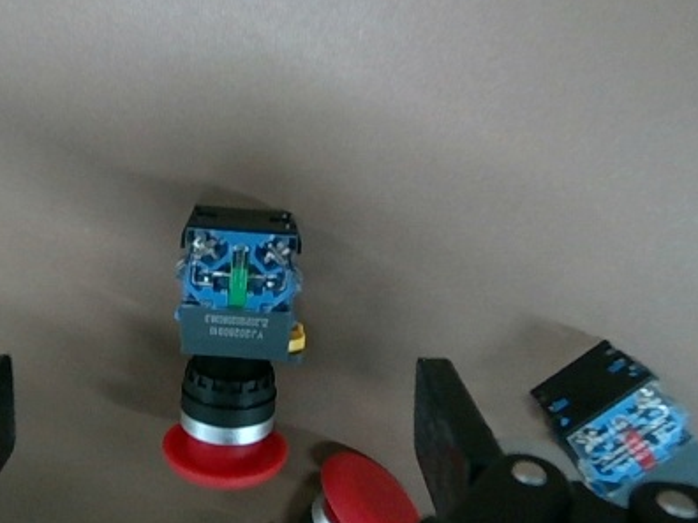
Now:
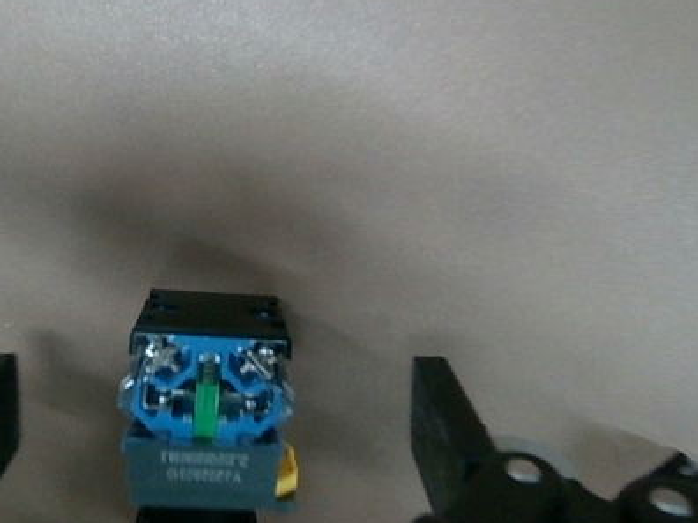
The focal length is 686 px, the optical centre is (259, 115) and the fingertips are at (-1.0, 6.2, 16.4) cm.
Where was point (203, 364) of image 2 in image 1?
[236, 253]
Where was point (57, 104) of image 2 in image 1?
[123, 65]
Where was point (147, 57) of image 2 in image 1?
[193, 27]
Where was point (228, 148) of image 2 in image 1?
[255, 98]
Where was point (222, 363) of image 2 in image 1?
[250, 252]
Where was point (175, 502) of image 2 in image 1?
[215, 352]
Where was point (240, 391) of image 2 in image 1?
[263, 274]
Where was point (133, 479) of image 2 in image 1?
[184, 334]
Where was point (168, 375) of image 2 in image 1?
[210, 261]
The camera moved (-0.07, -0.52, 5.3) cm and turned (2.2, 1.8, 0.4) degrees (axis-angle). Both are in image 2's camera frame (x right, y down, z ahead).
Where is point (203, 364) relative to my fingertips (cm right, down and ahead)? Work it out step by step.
In image 1: (236, 253)
Lens distortion: small
With the camera's turn undone = (236, 253) rotated by (-2.2, -1.8, -0.4) degrees = (215, 281)
Disparity in y = 281 - 364 = -83 px
Pixels from centre = 281 - 115 = 166 px
Depth = (focal length * move down - pixels from centre * move ahead) / disparity = (686 * (-0.52) - 166 * 5.3) / (-83) = (-356.72 - 879.8) / (-83) = -1236.52 / (-83) = 14.9 cm
Right of the camera = (x - centre x) * depth / focal length = (203 - 259) * 14.9 / 686 = -1.2 cm
Down from the camera = (y - centre y) * depth / focal length = (364 - 115) * 14.9 / 686 = 5.4 cm
From the fingertips = (right, down, depth) - fingertips = (-1.2, 5.4, 14.9) - (-1.0, 6.2, 16.4) = (-0.2, -0.8, -1.5) cm
Would closing now pinch that exact spot? yes
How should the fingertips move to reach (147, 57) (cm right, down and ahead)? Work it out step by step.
In image 1: (193, 27)
Lens distortion: small
With the camera's turn undone = (193, 27) rotated by (-2.2, -1.8, -0.4) degrees = (171, 54)
Disparity in x = 171 - 147 = 24 px
Pixels from centre = 171 - 259 = -88 px
Depth = (focal length * move right - pixels from centre * move ahead) / disparity = (686 * (-0.07) - (-88) * 5.3) / 24 = (-48.02 - (-466.4)) / 24 = 418.38 / 24 = 17.4 cm
Right of the camera = (x - centre x) * depth / focal length = (147 - 259) * 17.4 / 686 = -2.8 cm
Down from the camera = (y - centre y) * depth / focal length = (57 - 115) * 17.4 / 686 = -1.5 cm
From the fingertips = (right, down, depth) - fingertips = (-2.8, -1.5, 17.4) - (-1.0, 6.2, 16.4) = (-1.8, -7.7, 1.0) cm
Would closing now pinch that exact spot? no
